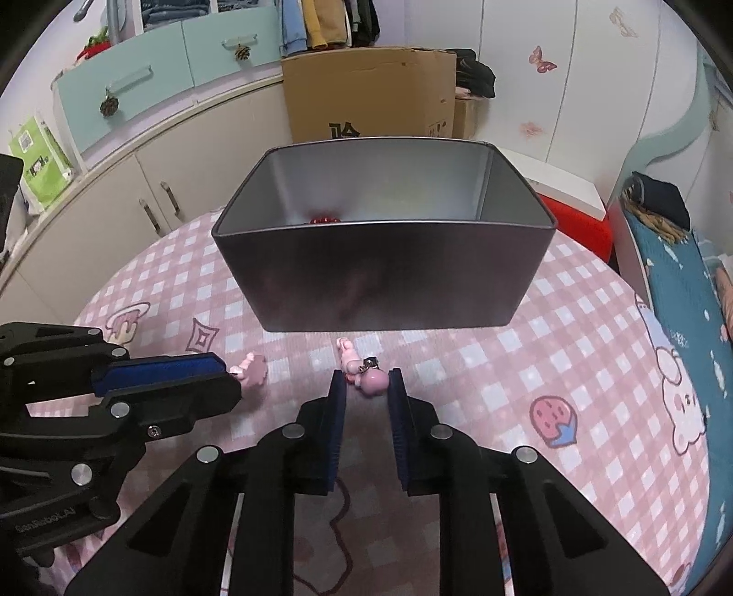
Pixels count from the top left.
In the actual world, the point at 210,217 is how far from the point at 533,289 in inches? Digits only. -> 10.9
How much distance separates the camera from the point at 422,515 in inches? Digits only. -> 3.6
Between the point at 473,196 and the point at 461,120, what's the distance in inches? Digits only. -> 36.9
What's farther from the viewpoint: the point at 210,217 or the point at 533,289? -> point at 210,217
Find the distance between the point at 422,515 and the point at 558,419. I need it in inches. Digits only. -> 3.2
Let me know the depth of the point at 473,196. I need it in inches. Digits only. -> 7.1
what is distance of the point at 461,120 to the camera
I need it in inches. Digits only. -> 33.1
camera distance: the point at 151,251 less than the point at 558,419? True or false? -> False
